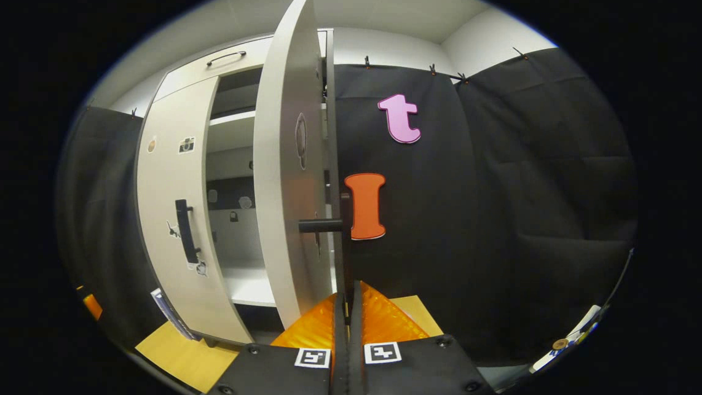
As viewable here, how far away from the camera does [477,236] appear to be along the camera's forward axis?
0.591 meters

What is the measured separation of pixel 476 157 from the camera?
0.601m

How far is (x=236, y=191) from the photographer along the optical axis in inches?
17.80

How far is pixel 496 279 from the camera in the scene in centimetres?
51.1

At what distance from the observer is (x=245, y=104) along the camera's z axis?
0.383 metres

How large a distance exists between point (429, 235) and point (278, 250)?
55.9 centimetres

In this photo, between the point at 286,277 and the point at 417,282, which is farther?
the point at 417,282

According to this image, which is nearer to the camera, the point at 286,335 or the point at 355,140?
the point at 286,335

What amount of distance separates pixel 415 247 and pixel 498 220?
0.328m

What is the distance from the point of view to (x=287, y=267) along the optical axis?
9.3cm

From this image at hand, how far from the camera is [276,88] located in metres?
0.085

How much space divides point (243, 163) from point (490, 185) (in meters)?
0.771

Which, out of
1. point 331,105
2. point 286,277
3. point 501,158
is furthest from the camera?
point 501,158

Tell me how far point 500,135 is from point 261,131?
72.5 cm

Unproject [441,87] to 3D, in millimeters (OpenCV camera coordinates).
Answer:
(351, -488, 590)

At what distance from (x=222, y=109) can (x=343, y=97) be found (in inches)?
14.43

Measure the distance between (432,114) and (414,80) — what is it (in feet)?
0.575

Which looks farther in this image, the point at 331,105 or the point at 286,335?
the point at 331,105

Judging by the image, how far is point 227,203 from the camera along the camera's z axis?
45.0 cm

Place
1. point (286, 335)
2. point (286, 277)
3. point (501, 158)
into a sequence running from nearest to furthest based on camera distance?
point (286, 335) → point (286, 277) → point (501, 158)

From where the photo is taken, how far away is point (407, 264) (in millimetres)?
559

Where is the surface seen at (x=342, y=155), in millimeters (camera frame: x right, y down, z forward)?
(-23, -136, 551)

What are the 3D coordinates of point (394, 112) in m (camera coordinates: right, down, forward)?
(0.138, -0.308, 0.560)
